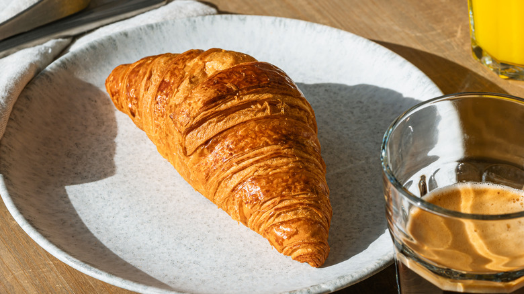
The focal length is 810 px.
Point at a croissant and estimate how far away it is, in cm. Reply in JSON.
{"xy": [236, 141], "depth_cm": 42.0}
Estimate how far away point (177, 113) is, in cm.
43.3
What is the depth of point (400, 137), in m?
0.36
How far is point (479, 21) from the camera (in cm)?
51.6
